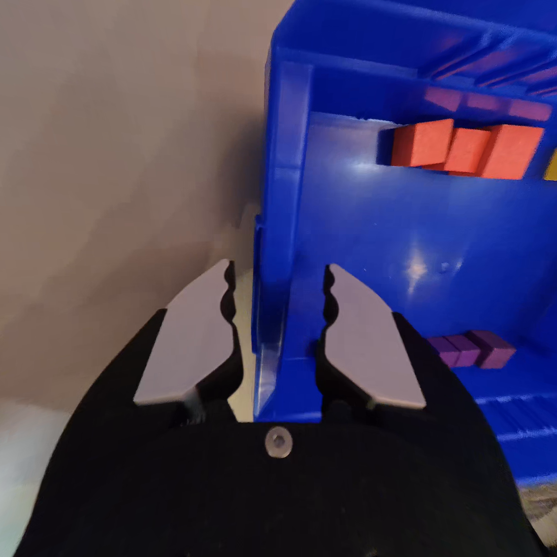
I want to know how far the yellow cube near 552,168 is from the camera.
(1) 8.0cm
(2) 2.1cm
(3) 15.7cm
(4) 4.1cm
3
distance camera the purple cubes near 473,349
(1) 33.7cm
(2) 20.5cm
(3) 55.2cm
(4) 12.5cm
2
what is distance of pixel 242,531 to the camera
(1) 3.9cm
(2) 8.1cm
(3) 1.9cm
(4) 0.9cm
1
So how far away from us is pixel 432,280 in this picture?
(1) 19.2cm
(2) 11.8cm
1
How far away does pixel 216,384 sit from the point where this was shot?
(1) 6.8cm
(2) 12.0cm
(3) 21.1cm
1
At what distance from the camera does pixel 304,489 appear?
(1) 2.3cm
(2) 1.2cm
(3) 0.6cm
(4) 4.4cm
4
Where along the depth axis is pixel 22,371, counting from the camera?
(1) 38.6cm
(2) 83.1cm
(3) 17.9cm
3
